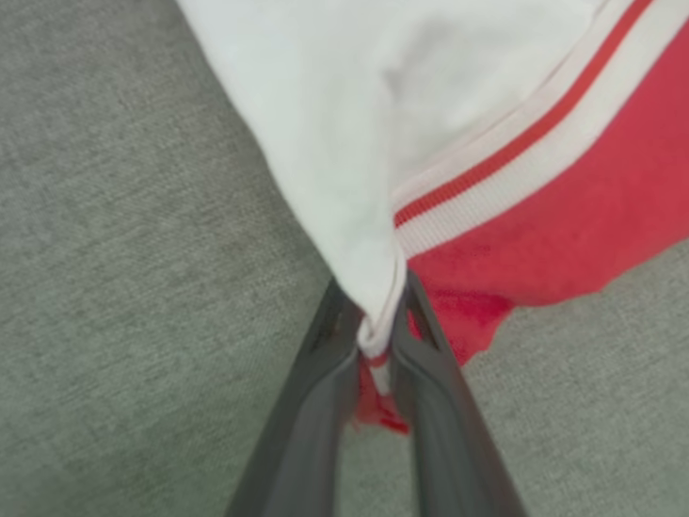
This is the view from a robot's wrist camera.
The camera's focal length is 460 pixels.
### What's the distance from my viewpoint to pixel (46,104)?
About 3.7 inches.

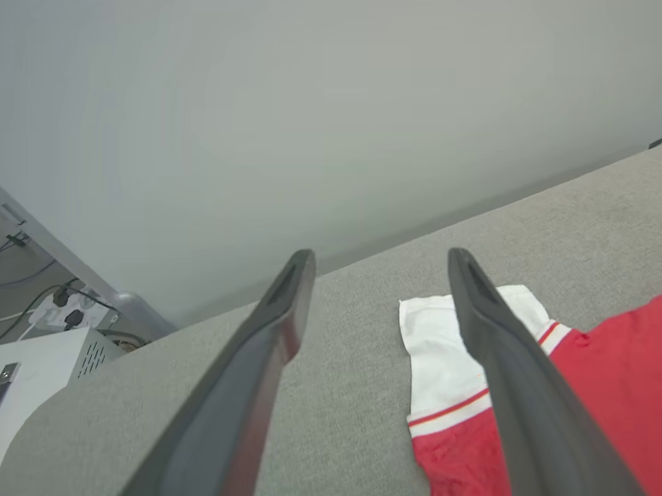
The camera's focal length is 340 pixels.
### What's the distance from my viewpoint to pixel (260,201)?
About 20.8 inches.

